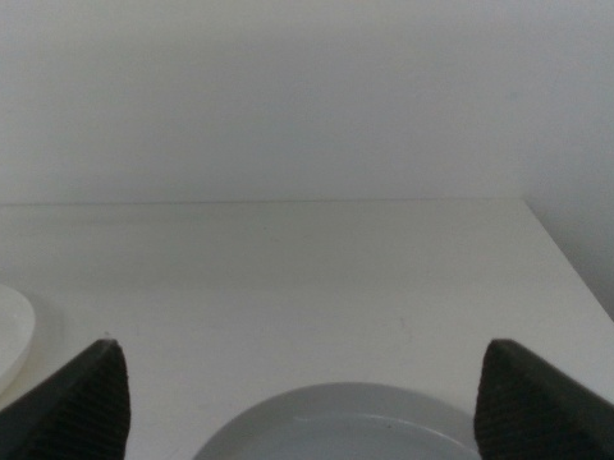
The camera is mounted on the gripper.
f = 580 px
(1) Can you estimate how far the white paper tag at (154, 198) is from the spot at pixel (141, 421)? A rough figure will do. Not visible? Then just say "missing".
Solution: missing
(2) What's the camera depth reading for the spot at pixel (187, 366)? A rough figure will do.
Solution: 40 cm
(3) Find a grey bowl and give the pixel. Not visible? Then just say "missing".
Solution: (338, 428)
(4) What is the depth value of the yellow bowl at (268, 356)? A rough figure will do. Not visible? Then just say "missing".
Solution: missing
